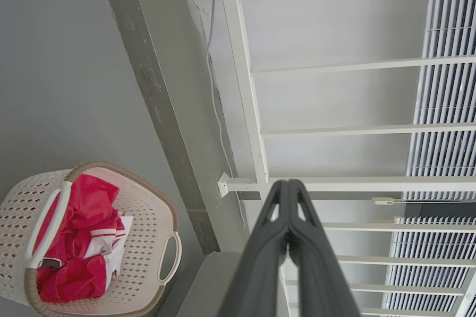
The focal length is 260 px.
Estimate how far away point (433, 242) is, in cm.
102.1
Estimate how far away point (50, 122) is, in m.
0.441
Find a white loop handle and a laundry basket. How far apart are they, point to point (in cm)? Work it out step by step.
White loop handle: pixel (34, 258), depth ≈ 28.1 cm
Laundry basket: pixel (8, 260), depth ≈ 30.0 cm
Difference in the image plane ≈ 5.6 cm
Depth difference = 30.0 − 28.1 = 1.9 cm
Total distance = √(difference in the image plane² + depth difference²) = √(5.6² + 1.9²) = 5.9 cm
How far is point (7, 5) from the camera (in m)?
0.370
